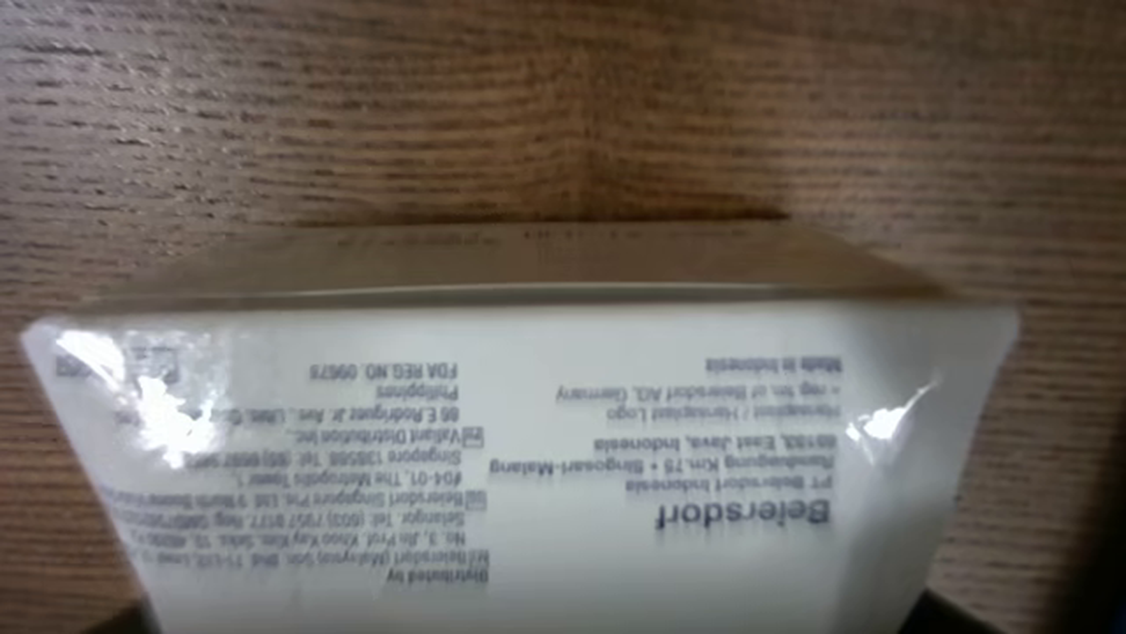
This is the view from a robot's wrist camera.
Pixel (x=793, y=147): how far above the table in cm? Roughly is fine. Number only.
0

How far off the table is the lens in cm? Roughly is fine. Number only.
8

